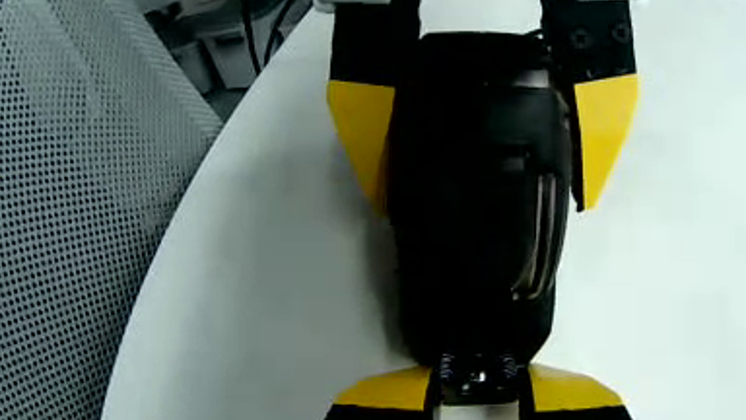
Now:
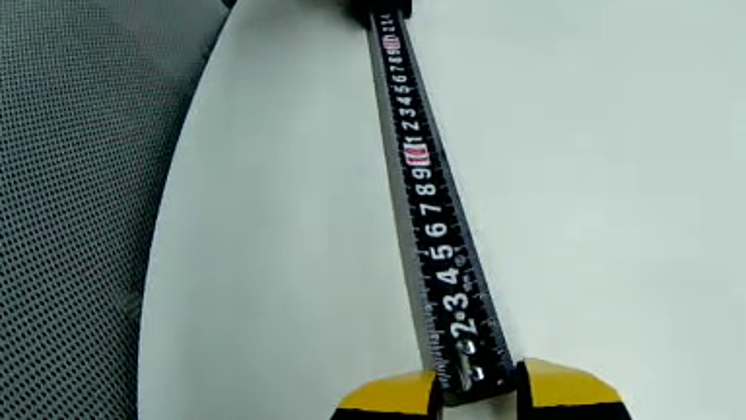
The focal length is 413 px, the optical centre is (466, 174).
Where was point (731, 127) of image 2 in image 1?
out of view
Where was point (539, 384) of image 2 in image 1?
on the gripper
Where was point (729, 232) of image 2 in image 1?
out of view
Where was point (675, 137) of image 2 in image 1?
out of view
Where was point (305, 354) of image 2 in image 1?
out of view
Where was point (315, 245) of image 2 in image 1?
out of view
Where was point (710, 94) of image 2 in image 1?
out of view
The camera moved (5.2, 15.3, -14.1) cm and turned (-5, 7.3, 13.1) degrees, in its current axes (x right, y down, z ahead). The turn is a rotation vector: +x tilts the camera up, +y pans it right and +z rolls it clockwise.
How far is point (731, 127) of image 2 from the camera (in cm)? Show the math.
In image 1: out of view, so can't triangulate
Estimated depth ≈ 19.3 cm
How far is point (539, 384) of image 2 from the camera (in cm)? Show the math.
In image 1: it moves with the camera, so can't triangulate
Estimated depth ≈ 9.1 cm
